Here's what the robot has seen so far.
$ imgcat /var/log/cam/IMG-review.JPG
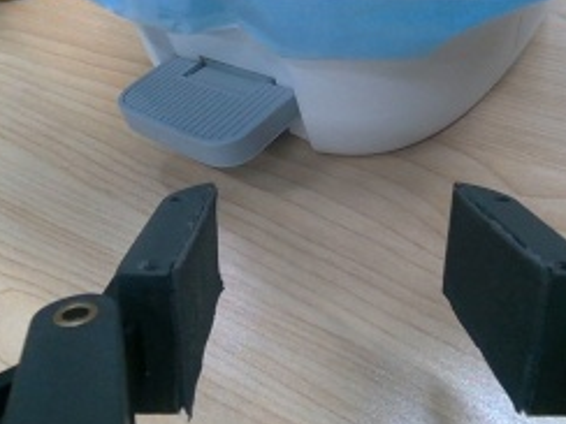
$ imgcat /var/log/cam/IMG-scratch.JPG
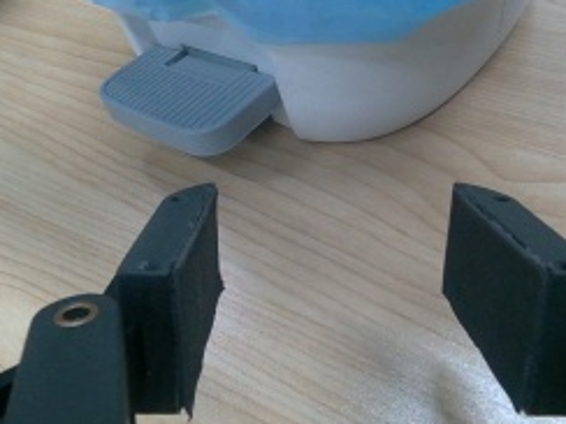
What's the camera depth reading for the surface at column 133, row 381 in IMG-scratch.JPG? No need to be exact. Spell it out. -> Seventy-five millimetres.
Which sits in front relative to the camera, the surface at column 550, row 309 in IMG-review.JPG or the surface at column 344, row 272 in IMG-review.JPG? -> The surface at column 550, row 309 in IMG-review.JPG.
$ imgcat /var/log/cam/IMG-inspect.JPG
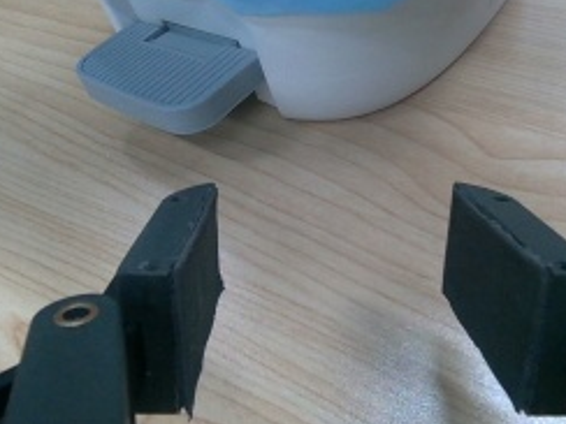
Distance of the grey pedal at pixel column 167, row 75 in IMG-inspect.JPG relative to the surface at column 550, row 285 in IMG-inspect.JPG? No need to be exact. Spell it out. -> One hundred thirty-six millimetres.
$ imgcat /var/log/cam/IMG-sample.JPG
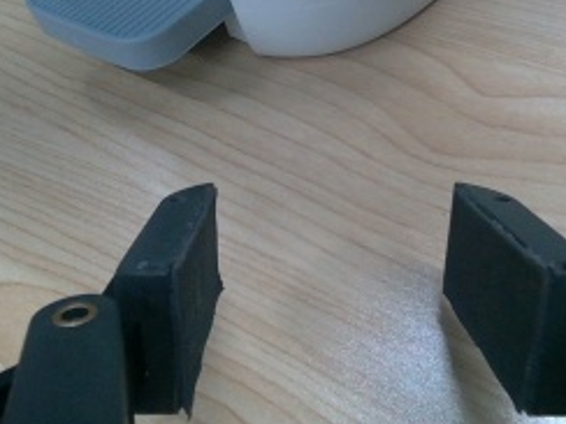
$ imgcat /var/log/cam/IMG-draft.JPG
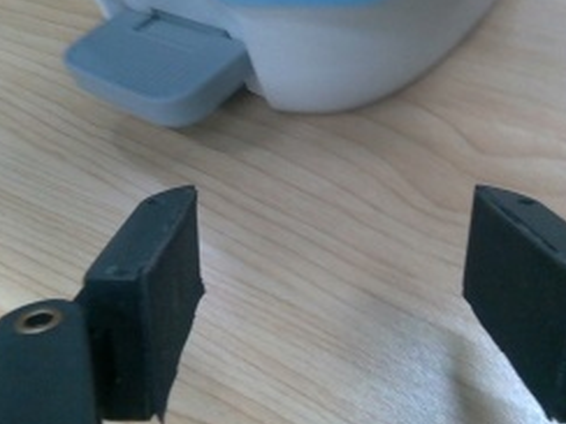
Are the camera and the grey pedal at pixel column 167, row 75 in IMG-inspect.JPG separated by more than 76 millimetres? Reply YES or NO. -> YES.
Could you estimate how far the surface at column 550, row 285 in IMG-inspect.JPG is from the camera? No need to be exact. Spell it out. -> Sixty-nine millimetres.
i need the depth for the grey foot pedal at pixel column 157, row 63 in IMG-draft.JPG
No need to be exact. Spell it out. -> One hundred sixty-six millimetres.
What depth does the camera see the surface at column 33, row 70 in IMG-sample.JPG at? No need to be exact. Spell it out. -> One hundred ninety-four millimetres.
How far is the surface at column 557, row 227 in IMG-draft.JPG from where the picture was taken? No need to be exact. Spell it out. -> Seventy-six millimetres.
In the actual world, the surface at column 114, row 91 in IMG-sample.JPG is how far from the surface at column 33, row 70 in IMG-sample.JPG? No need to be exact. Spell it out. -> Forty-three millimetres.
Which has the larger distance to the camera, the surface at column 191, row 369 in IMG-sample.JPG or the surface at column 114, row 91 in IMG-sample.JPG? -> The surface at column 114, row 91 in IMG-sample.JPG.
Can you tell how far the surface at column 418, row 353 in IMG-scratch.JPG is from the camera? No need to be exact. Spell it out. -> One hundred thirty-three millimetres.
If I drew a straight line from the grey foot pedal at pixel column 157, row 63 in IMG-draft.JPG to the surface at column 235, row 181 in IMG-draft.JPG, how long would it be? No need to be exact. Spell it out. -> Forty-seven millimetres.
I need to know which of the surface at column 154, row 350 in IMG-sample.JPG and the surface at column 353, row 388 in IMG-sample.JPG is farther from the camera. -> The surface at column 353, row 388 in IMG-sample.JPG.
